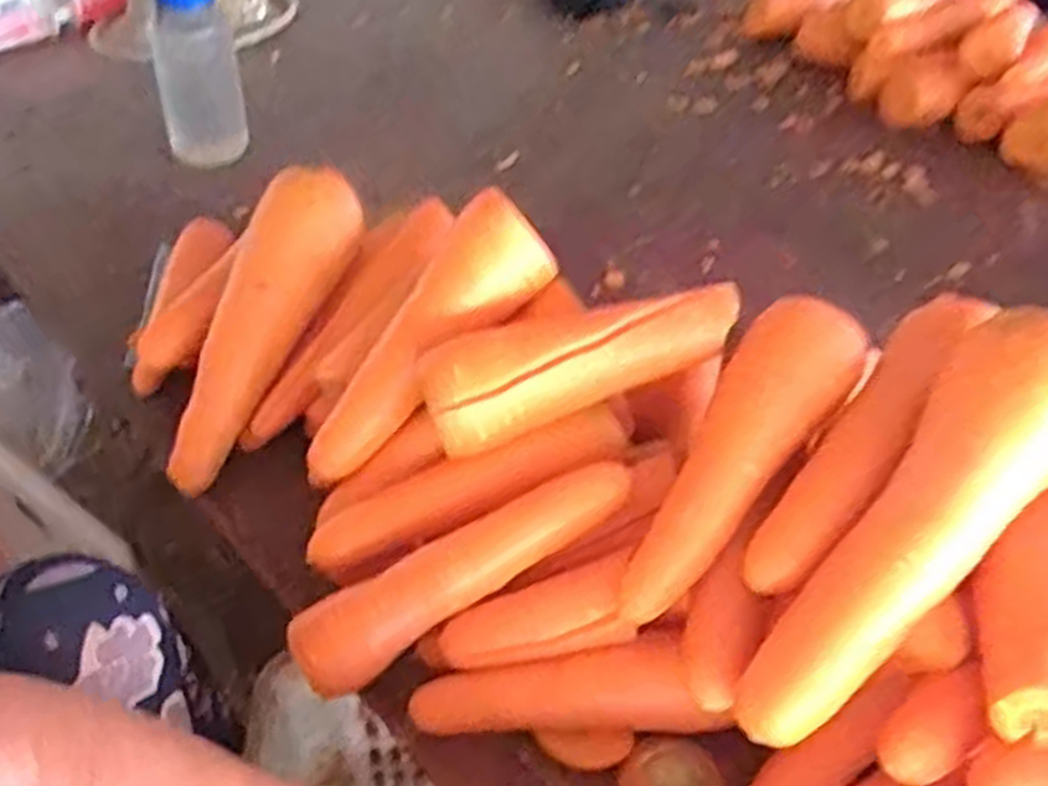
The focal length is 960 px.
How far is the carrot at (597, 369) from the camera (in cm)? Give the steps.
Edges: (429, 414), (736, 288)
Actual size: about 18.6 cm
Apparent size = sqrt((736 - 429)^2 + (414 - 288)^2) = 332 px
Depth = focal length * actual size / apparent size = 960 * 18.6 / 332 = 53.8 cm
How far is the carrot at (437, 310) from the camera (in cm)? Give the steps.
Edges: (307, 473), (544, 240)
Actual size: about 20.3 cm
Apparent size = sqrt((544 - 307)^2 + (473 - 240)^2) = 332 px
Depth = focal length * actual size / apparent size = 960 * 20.3 / 332 = 58.7 cm
